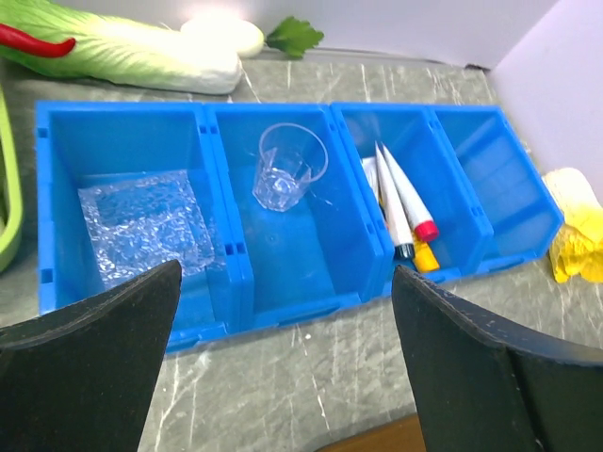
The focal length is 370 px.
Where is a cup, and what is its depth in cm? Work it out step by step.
Position in the image: (294, 155)
Edge pixels: (285, 210), (297, 124)
Span in the image = √((297 - 285)² + (210 - 124)²) = 87 px
True span ≈ 11.3 cm
Depth = focal length × true span / span in the image = 370 × 11.3 / 87 = 48.1 cm
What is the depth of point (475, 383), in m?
0.08
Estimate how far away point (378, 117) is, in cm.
49.3
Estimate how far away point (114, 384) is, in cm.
9.8
